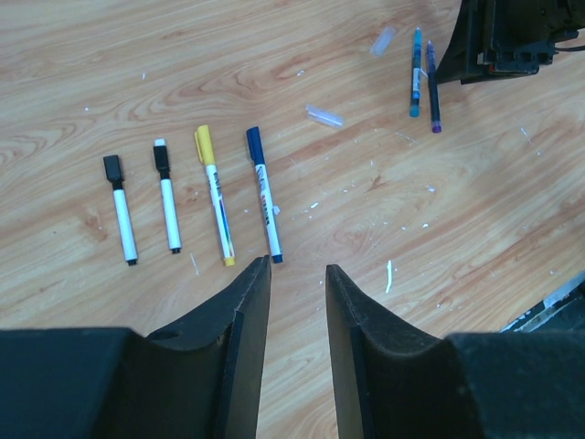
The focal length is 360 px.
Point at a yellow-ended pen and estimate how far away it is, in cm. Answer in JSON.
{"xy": [202, 134], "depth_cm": 35.1}
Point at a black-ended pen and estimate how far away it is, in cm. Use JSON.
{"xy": [112, 164], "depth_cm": 32.7}
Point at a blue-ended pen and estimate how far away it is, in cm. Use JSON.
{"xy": [254, 144], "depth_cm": 36.0}
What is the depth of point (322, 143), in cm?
38.5
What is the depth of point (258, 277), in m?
0.118
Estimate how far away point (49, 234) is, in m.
0.317
